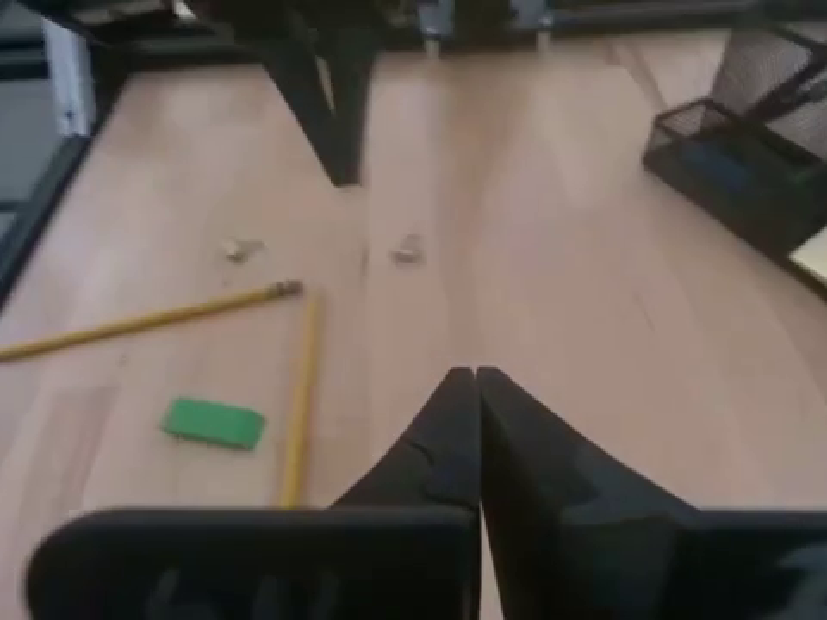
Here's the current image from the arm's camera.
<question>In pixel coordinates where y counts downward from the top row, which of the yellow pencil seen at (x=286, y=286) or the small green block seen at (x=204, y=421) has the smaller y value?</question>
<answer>The yellow pencil</answer>
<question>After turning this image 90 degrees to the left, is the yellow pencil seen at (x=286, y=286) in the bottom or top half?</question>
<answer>Bottom</answer>
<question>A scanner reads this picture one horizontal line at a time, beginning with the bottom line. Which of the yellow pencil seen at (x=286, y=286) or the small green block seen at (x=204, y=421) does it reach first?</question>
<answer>The small green block</answer>
